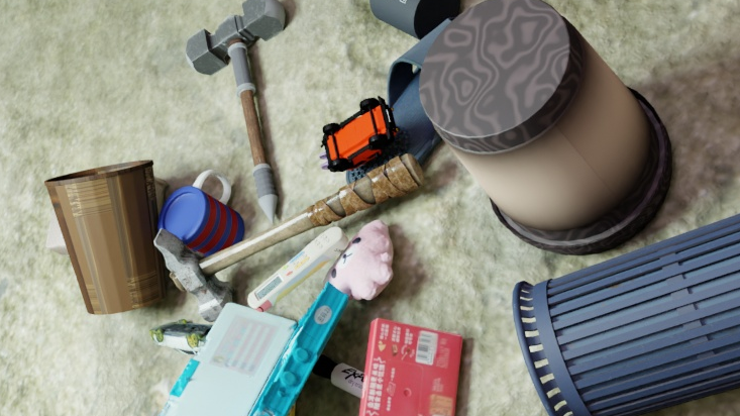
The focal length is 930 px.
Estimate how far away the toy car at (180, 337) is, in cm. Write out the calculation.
Endpoints: (149, 330), (206, 339)
Real size ≈ 6.7 cm
Size in the image = √((206 - 149)² + (339 - 330)²) = 58 px
Distance from the camera = focal length · real size / size in the image = 930 · 6.7 / 58 = 107.4 cm
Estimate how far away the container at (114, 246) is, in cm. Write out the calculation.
Endpoints: (97, 168), (124, 311)
Real size ≈ 17.9 cm
Size in the image = √((124 - 97)² + (311 - 168)²) = 146 px
Distance from the camera = focal length · real size / size in the image = 930 · 17.9 / 146 = 114.0 cm
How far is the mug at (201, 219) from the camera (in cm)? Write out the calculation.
Endpoints: (160, 228), (228, 182)
Real size ≈ 10.1 cm
Size in the image = √((228 - 160)² + (228 - 182)²) = 82 px
Distance from the camera = focal length · real size / size in the image = 930 · 10.1 / 82 = 114.5 cm
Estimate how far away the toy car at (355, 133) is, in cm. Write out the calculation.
Endpoints: (323, 165), (393, 118)
Real size ≈ 9.0 cm
Size in the image = √((393 - 323)² + (165 - 118)²) = 84 px
Distance from the camera = focal length · real size / size in the image = 930 · 9.0 / 84 = 99.6 cm
